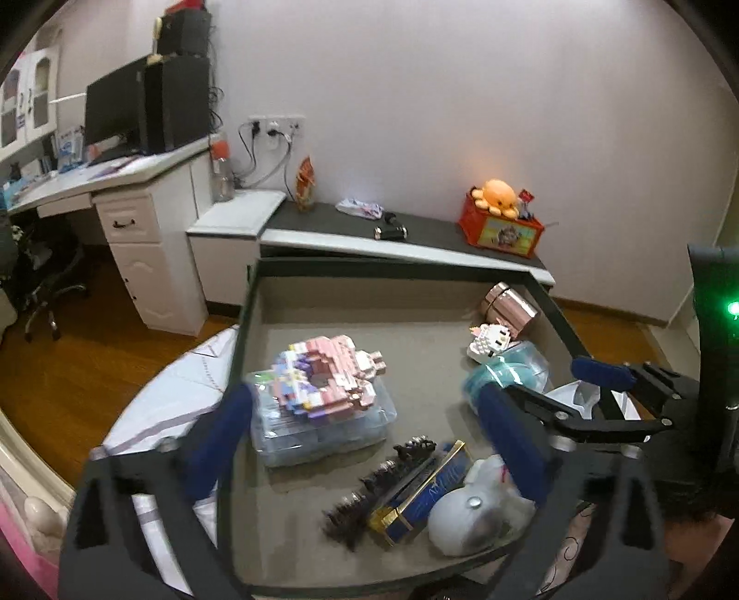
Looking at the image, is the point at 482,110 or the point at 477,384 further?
the point at 482,110

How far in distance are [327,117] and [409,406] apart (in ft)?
3.74

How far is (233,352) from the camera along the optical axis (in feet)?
0.52

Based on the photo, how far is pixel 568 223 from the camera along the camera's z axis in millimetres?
1193

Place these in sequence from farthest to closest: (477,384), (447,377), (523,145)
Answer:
1. (523,145)
2. (447,377)
3. (477,384)

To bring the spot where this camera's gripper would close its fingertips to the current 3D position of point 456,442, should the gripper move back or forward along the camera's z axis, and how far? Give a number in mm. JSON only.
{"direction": "forward", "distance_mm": 35}

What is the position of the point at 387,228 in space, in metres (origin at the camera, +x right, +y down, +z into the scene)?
(0.092, -0.277, 1.020)

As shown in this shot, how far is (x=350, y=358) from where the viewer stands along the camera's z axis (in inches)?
6.19

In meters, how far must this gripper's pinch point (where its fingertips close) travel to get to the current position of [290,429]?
0.06

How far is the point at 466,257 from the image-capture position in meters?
1.01

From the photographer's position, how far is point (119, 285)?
3.956 ft

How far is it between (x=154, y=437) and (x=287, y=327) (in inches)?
5.98

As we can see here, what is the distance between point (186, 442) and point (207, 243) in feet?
3.41

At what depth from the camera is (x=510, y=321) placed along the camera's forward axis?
0.815 feet

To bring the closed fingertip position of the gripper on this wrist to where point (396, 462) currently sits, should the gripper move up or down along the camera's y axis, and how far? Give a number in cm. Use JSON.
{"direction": "down", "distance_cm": 6.6}

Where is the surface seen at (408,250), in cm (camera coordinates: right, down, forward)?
(16.2, -18.6, 97.7)

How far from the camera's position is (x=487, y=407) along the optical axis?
0.10 metres

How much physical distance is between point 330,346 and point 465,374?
0.13 meters

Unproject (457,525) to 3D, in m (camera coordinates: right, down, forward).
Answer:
(0.048, 0.112, 0.106)

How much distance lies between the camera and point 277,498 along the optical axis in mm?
140

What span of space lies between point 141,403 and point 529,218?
1.36 meters

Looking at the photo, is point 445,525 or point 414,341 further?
point 414,341

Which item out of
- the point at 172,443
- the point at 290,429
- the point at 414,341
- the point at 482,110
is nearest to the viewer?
the point at 172,443

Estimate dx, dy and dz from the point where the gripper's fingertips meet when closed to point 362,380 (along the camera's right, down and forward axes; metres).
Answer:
(0.000, 0.007, 0.022)

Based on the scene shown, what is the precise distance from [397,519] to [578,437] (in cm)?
10.1

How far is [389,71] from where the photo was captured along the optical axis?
826mm

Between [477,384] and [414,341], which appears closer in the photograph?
[477,384]
